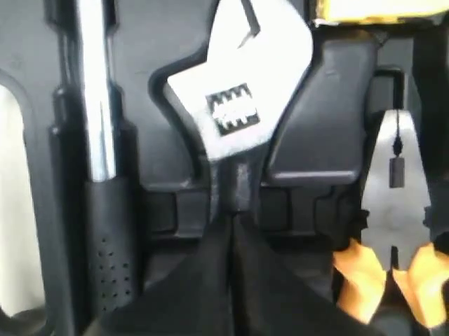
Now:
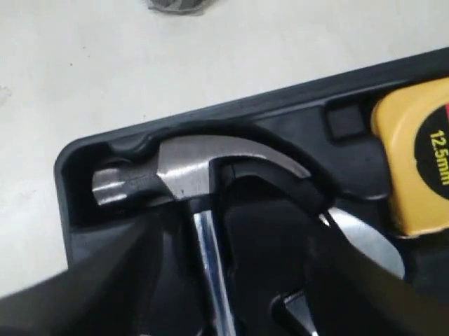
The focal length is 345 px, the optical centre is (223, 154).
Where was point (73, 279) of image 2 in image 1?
on the gripper
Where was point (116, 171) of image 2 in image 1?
out of view
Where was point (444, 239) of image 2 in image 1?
[364, 35]
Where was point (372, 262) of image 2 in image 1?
on the gripper
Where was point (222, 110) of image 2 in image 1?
out of view
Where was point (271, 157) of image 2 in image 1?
out of view
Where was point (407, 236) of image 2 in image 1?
[324, 20]
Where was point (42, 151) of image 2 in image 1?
out of view
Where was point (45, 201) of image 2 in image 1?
out of view
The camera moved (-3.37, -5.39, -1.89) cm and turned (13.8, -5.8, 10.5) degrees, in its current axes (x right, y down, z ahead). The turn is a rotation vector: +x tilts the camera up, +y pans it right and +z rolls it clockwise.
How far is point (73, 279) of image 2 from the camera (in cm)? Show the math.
Same point in image 1: it moves with the camera, so can't triangulate
Depth by eye ≈ 7.2 cm
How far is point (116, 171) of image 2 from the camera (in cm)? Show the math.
Same point in image 1: out of view, so can't triangulate
Depth by eye ≈ 16.1 cm
